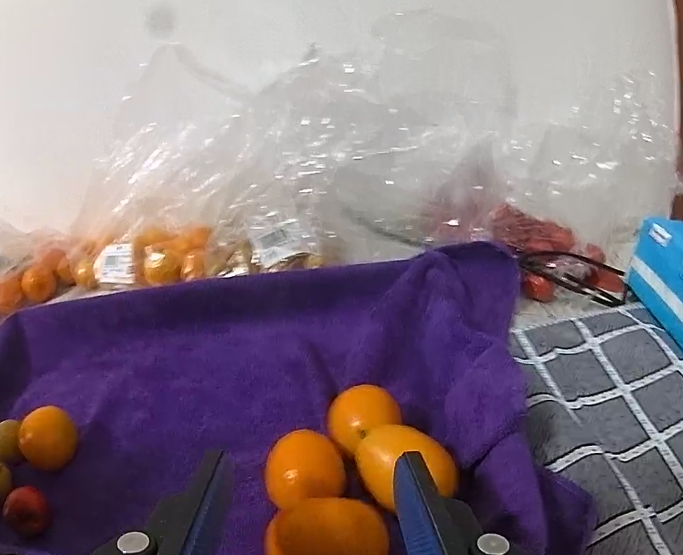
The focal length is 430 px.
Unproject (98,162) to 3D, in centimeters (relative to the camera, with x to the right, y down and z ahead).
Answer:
(-22.9, -12.1, 35.9)

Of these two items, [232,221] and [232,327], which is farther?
[232,221]

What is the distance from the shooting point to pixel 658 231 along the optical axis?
23.1 cm

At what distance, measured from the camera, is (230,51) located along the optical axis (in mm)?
383

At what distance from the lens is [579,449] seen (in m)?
0.159

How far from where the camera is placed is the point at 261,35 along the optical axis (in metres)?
0.378

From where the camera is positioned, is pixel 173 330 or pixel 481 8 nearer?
pixel 173 330

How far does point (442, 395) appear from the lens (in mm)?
192

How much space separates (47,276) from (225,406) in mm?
317

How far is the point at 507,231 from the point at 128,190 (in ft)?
1.097

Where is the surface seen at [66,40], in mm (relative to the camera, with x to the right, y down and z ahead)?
(-293, -285, 358)

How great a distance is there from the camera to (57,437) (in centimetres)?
17.2

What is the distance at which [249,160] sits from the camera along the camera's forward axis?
36.0 centimetres

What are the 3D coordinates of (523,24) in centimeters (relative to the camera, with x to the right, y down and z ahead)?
(19.0, -27.2, 36.7)

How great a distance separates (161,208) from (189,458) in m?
0.258

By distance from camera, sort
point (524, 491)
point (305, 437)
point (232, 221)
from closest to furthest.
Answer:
point (524, 491) < point (305, 437) < point (232, 221)

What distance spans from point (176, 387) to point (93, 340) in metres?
0.099

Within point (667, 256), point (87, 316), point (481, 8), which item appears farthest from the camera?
point (481, 8)

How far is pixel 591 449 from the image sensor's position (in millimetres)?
157

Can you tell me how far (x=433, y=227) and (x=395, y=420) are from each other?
0.584 feet

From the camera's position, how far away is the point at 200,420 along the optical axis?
0.208 meters

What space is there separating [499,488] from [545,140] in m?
0.371

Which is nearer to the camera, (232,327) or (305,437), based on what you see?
(305,437)
